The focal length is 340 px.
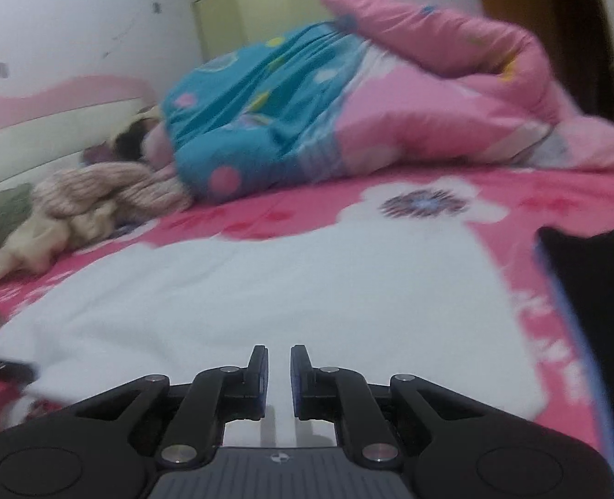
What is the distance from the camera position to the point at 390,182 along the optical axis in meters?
0.604

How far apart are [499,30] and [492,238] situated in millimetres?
641

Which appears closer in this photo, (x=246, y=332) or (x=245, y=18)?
(x=246, y=332)

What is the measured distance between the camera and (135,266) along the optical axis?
1.300 ft

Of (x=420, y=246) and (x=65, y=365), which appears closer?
(x=65, y=365)

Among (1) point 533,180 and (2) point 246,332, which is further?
(1) point 533,180

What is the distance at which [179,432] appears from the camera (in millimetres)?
58

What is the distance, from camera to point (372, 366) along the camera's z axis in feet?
0.585

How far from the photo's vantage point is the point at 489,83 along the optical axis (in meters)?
0.645

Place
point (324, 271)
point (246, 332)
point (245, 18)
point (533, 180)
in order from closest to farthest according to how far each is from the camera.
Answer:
point (246, 332) < point (324, 271) < point (533, 180) < point (245, 18)

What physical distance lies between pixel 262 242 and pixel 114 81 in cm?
154.8

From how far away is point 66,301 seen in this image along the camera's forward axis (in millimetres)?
314

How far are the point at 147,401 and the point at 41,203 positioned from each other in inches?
25.53

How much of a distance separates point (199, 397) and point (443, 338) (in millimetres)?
158

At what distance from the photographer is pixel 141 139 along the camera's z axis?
1.118 meters

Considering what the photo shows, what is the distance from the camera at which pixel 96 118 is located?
1.231 m

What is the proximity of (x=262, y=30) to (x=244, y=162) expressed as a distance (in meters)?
1.900

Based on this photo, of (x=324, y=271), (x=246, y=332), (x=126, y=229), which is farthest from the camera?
(x=126, y=229)

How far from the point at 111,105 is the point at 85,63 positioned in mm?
275

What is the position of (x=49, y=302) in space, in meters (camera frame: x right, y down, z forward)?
(-0.302, 0.059, 0.317)

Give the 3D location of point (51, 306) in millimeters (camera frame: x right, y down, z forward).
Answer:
(-289, 62, 306)

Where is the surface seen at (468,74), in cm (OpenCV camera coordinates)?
(42.4, -45.3, 73.1)

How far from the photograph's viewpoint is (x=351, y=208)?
524 mm
